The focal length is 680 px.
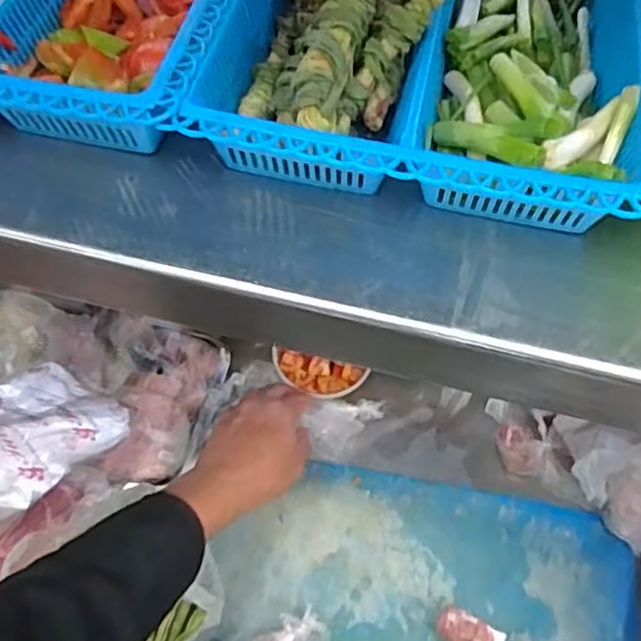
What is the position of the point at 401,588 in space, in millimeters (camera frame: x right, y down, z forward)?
(75, 244, 665)

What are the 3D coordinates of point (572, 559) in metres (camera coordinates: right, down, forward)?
(0.241, 0.222, 0.676)

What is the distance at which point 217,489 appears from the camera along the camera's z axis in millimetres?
540

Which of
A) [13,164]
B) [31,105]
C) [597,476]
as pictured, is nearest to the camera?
[31,105]

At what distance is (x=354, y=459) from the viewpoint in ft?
2.418

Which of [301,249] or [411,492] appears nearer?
[301,249]

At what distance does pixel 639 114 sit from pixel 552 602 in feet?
1.682

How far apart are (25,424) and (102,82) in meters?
0.358

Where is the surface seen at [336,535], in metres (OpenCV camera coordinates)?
(0.016, 0.203, 0.688)

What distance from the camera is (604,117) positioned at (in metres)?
0.294

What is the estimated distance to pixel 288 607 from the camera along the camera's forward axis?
65.4cm

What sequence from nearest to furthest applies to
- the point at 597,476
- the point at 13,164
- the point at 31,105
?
the point at 31,105 → the point at 13,164 → the point at 597,476

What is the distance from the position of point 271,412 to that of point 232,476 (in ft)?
0.239

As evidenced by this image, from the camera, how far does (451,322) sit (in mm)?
295

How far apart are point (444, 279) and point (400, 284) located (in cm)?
2.0

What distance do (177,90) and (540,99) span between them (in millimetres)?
167

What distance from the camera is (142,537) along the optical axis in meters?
0.489

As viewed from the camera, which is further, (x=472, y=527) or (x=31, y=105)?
(x=472, y=527)

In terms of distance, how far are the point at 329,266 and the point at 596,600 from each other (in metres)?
0.516

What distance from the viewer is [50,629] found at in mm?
394

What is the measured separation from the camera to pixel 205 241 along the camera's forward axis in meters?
0.313

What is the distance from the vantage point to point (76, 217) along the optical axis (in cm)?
31.5
